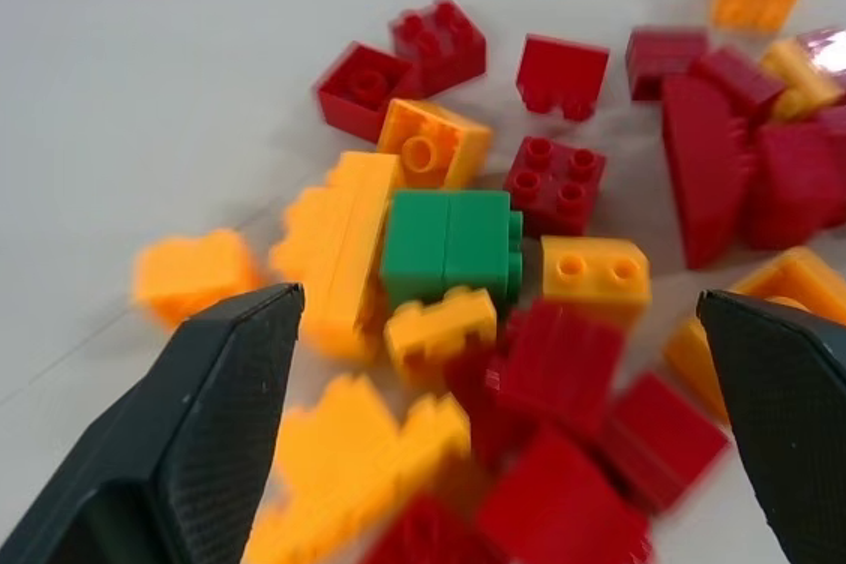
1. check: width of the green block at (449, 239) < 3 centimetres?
No
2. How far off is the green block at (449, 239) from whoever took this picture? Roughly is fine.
It's about 17 centimetres away.
